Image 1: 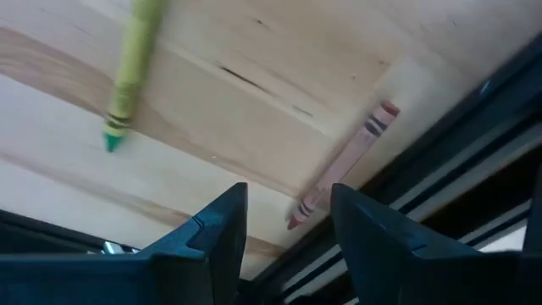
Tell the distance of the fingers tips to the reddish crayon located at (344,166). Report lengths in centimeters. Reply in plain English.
About 5.8 centimetres.

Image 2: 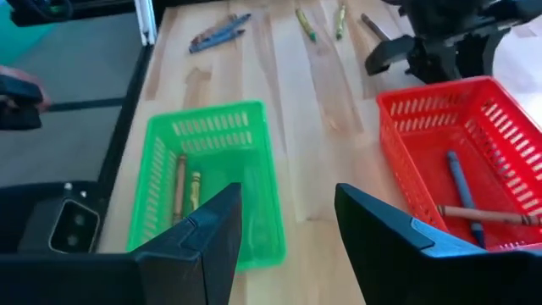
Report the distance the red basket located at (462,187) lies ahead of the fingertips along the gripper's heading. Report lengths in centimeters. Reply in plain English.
12.4 centimetres along the approach axis.

